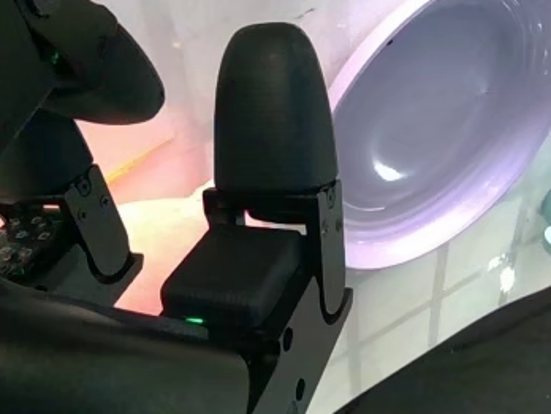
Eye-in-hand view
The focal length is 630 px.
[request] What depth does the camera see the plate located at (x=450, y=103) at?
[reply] It's about 39cm away.
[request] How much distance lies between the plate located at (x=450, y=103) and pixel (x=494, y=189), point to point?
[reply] About 8cm.
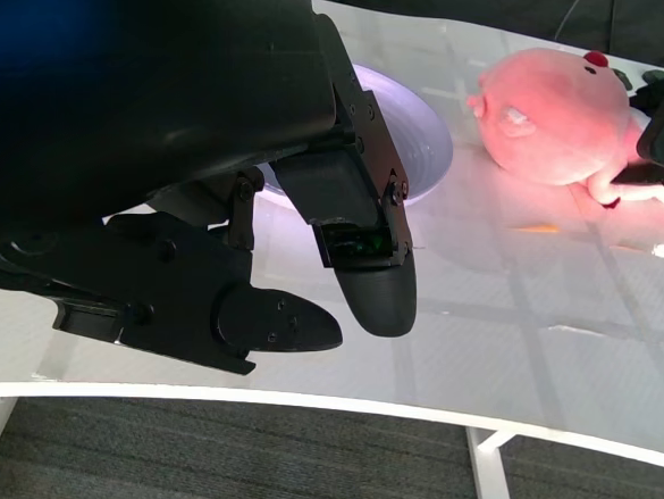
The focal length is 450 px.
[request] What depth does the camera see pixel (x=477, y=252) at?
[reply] It's about 32cm away.
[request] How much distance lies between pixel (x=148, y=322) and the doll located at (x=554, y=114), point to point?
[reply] About 33cm.
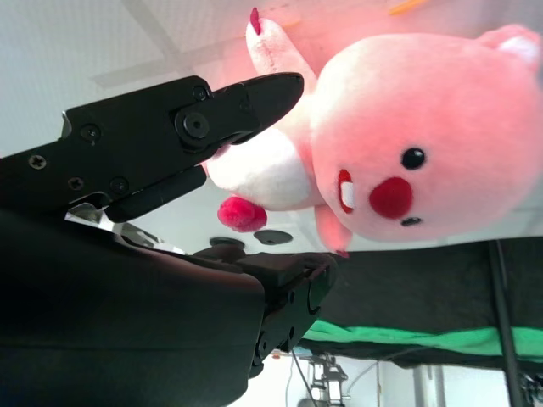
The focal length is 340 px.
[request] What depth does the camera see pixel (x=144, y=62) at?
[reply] It's about 21cm away.
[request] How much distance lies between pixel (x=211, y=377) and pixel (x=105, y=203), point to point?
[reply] About 5cm.
